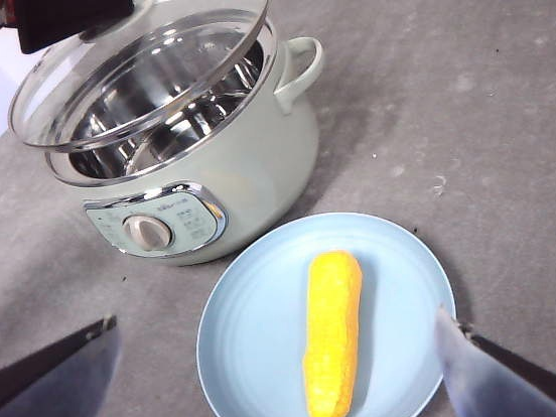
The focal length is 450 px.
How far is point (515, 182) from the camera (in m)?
0.38
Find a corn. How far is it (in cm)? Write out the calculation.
Location: (334, 272)
Endpoints: (307, 338), (357, 341)
Size in pixels = √((357 − 307)² + (341 − 338)²) = 50 px
True size ≈ 3.5 cm
Distance = focal length × true size ÷ size in pixels = 450 × 3.5 ÷ 50 = 31.5 cm
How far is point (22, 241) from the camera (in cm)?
59.1
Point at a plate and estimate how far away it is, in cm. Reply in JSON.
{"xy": [251, 339], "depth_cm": 37.4}
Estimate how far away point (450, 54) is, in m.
0.50
